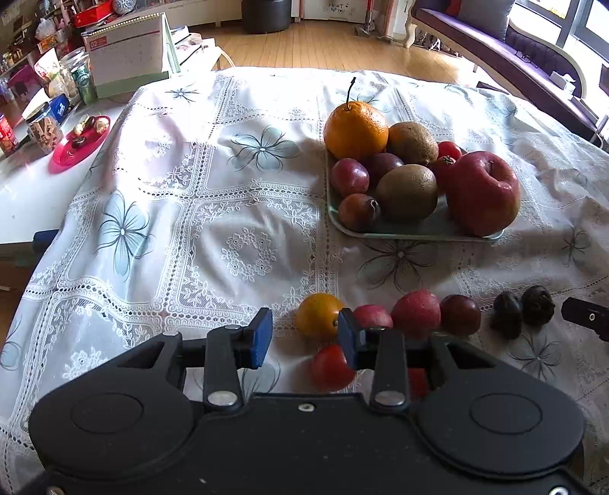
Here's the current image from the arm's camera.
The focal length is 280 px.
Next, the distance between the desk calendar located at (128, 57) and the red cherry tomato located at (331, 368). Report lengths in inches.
About 31.7 inches.
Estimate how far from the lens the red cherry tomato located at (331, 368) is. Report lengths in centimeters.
About 18.7 centimeters.
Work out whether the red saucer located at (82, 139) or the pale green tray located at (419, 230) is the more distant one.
The red saucer.
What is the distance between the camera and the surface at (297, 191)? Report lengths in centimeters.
About 26.3 centimeters.
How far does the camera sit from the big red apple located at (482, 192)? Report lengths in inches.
About 8.1 inches.
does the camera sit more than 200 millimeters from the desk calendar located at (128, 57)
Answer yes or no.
Yes.
